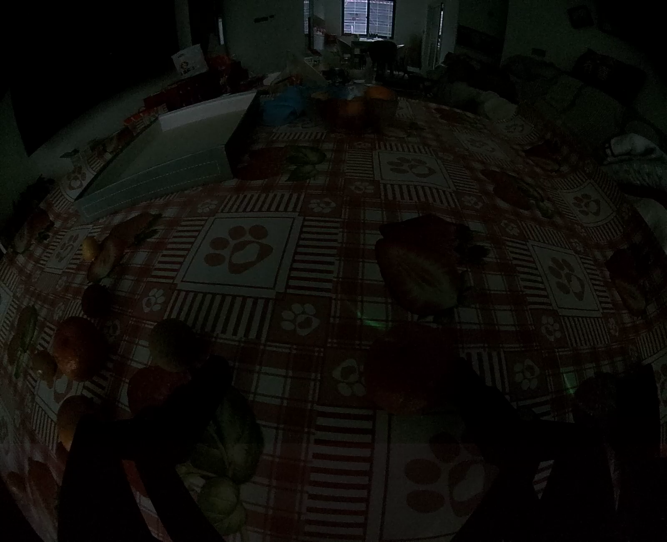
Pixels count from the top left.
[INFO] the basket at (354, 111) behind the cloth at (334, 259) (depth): 11 centimeters.
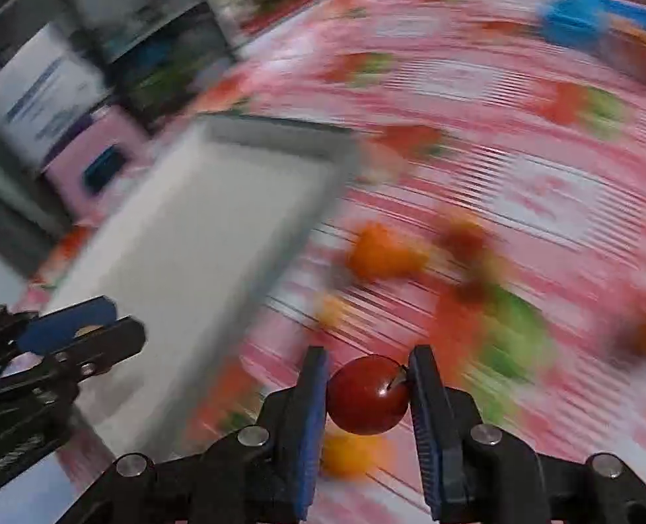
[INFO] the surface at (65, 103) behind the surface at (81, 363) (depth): 101 centimeters.
